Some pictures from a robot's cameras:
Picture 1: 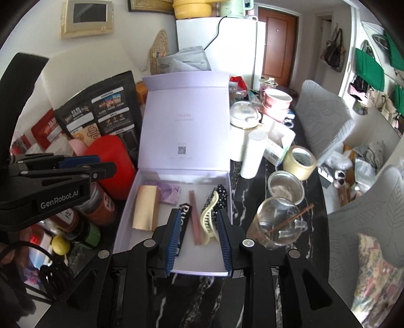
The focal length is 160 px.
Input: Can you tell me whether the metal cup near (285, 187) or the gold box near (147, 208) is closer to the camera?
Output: The gold box
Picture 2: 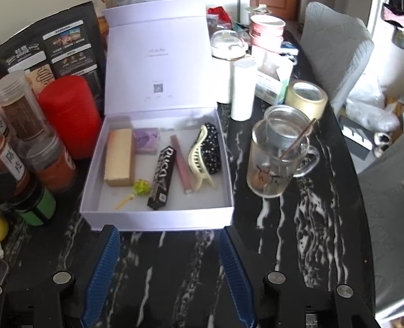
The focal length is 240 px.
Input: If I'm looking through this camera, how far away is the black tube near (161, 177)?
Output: Roughly 15.3 inches
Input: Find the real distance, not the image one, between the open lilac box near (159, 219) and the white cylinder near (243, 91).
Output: Roughly 11.8 inches
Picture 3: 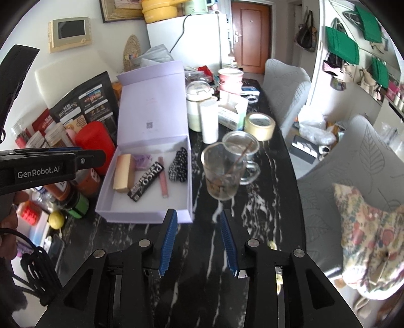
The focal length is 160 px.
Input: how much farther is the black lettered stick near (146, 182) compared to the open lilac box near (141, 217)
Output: Roughly 2.6 inches
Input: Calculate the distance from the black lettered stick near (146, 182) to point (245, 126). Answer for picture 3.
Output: Roughly 14.0 inches
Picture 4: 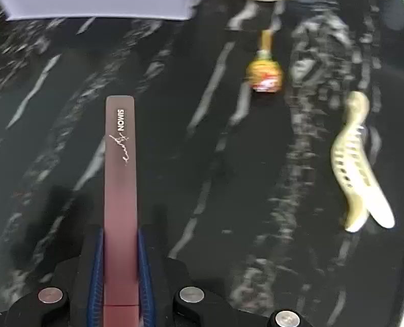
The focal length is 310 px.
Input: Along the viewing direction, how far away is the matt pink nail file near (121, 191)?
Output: Roughly 4.8 inches
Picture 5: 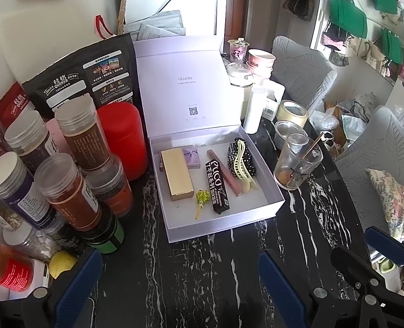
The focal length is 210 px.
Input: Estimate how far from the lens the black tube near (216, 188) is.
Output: Roughly 16.0 inches
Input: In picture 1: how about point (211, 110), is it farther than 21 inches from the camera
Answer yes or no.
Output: No
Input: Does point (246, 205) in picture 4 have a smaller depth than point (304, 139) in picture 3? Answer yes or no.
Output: Yes
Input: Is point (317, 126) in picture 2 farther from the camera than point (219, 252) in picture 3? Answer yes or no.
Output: Yes
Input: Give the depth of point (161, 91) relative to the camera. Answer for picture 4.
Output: Roughly 10.0 inches
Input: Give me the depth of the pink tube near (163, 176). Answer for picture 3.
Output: Roughly 15.5 inches
